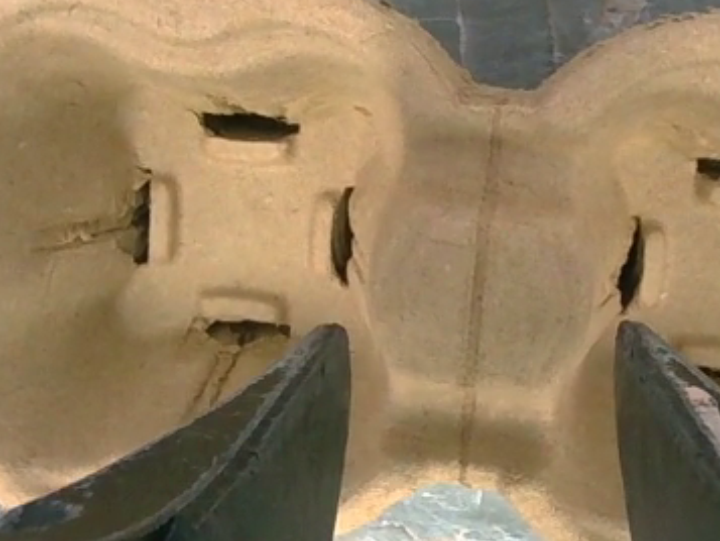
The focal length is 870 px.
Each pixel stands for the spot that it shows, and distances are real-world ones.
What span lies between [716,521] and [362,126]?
12.0cm

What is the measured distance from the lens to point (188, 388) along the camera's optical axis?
0.635 feet

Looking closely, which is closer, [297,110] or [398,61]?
[398,61]

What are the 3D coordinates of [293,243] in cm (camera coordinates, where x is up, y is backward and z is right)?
(0.6, -20.1, -1.4)

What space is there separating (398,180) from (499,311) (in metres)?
0.03

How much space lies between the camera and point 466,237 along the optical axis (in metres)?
0.15

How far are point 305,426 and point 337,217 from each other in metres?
0.09

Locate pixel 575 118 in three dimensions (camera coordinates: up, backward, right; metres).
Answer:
(0.026, -0.144, 0.037)

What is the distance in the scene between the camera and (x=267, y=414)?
10.4 centimetres

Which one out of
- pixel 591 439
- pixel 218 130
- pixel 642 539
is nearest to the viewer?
pixel 642 539

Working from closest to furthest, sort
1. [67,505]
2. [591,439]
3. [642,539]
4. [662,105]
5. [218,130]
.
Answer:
[67,505] < [642,539] < [662,105] < [591,439] < [218,130]

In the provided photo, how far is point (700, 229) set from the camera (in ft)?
0.60

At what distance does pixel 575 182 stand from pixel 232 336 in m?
0.09

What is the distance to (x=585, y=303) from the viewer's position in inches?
6.15

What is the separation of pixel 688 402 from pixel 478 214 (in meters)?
0.06

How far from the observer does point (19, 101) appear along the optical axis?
0.568 feet

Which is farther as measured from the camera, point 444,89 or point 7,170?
point 7,170

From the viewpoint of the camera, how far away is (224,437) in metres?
0.10

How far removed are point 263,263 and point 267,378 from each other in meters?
0.09

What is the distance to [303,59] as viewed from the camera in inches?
6.08

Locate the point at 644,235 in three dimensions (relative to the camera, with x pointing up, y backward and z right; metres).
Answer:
(0.008, -0.184, 0.062)

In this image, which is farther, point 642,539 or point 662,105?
point 662,105

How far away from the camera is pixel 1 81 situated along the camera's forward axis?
168mm
